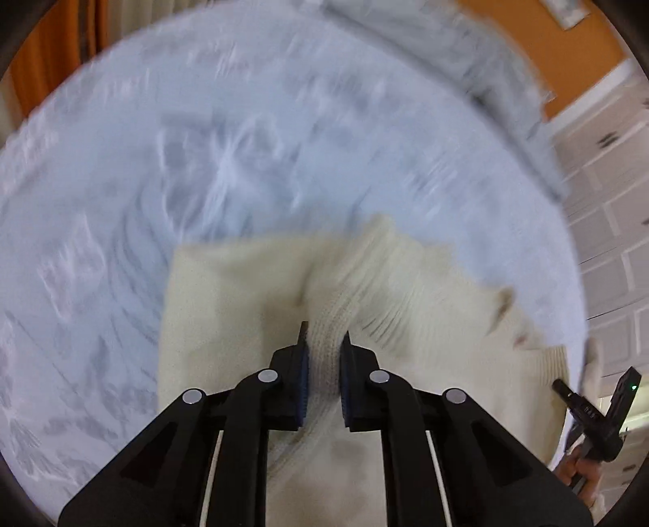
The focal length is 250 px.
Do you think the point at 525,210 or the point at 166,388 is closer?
the point at 166,388

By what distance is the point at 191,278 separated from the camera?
0.453 ft

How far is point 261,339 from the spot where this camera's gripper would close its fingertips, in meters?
0.039

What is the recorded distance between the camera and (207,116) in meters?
0.185

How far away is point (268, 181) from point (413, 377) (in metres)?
0.190

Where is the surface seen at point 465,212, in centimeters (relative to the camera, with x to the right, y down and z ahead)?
(19.3, -7.0, 29.6)

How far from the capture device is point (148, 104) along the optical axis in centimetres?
16.3

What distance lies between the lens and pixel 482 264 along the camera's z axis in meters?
0.274

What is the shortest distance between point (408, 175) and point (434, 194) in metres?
0.043

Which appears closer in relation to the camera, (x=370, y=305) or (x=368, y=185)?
(x=370, y=305)

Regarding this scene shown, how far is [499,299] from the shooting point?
0.827 ft

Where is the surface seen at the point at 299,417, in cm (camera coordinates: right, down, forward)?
(-0.7, 4.8, 6.7)

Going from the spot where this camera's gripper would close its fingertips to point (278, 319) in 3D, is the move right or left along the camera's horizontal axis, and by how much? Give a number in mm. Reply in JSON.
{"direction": "left", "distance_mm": 27}

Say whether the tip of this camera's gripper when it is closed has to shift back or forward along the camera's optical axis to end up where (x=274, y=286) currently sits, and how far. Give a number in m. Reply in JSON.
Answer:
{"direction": "forward", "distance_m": 0.024}

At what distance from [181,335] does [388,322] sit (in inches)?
5.36

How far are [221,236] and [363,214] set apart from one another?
121 millimetres

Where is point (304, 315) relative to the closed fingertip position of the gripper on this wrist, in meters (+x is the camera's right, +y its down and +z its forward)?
(-0.012, -0.003, 0.021)

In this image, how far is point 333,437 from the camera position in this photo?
0.129 metres

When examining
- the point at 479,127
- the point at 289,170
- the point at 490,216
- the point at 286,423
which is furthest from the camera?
the point at 479,127

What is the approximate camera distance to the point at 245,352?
0.133m

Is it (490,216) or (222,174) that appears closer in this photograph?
(222,174)

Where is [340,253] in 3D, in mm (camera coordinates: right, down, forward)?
(11, -7, 171)

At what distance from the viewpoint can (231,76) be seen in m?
0.217

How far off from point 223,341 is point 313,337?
0.057 m

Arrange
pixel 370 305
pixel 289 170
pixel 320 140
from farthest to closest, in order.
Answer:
1. pixel 320 140
2. pixel 289 170
3. pixel 370 305

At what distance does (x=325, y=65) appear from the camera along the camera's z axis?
303 millimetres

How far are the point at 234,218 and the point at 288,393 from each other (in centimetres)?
12.9
